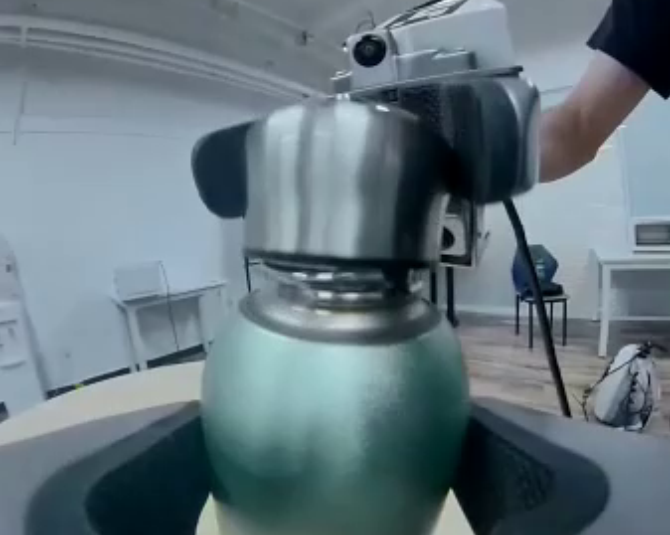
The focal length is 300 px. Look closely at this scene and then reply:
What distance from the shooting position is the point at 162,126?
2387 mm

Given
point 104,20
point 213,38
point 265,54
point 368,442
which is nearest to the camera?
point 368,442

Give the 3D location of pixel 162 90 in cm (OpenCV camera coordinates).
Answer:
(-164.5, -167.1, 234.2)

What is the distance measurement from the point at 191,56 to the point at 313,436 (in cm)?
294.3

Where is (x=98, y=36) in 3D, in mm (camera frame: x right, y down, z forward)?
(-1717, -1654, 1471)

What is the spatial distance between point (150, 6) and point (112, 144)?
4.635ft

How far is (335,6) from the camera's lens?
277.1 centimetres

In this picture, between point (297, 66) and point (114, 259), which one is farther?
point (297, 66)

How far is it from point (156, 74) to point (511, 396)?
3.91 meters

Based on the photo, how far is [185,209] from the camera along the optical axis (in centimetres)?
262.8

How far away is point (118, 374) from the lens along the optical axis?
217.4 centimetres

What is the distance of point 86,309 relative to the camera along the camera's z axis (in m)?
1.99

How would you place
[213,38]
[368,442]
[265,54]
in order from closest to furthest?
[368,442] → [213,38] → [265,54]

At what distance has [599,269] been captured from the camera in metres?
2.48

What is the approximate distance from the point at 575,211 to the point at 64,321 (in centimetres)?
477.0

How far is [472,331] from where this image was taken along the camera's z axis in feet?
9.22

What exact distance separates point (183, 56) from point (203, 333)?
99.80 inches

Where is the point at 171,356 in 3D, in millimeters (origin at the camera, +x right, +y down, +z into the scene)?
(-1518, 849, 2552)

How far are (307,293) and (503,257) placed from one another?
358.7 centimetres

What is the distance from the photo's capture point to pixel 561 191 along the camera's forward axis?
2.66 m

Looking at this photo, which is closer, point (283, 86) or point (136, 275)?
point (136, 275)

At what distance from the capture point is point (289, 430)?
0.08 meters

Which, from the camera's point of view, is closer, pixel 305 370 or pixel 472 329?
pixel 305 370
